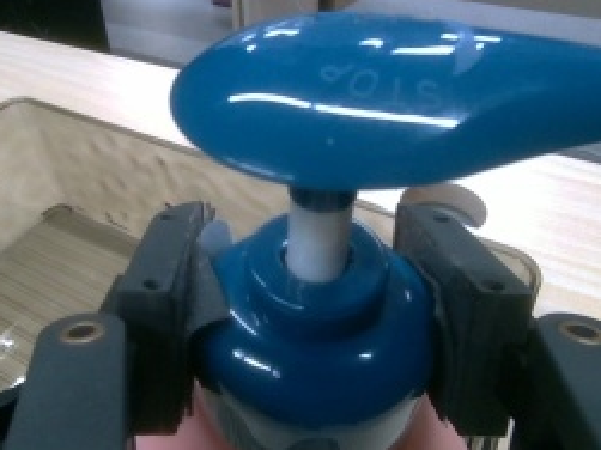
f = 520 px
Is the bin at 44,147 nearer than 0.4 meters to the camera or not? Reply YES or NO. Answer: YES
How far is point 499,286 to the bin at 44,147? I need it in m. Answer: ~0.271 meters
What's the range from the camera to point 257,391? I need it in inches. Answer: ~2.9 inches
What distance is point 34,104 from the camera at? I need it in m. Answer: ~0.261 meters
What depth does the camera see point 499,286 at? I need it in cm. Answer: ~7.7 centimeters
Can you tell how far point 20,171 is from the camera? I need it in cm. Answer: ~27.7 centimeters
